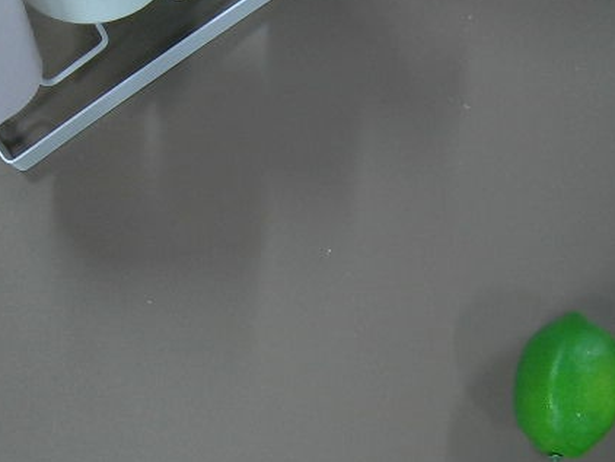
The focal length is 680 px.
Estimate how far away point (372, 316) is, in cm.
37.1
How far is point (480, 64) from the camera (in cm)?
38.0
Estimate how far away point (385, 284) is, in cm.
37.2
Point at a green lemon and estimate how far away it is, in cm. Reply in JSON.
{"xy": [573, 370], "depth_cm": 32.6}
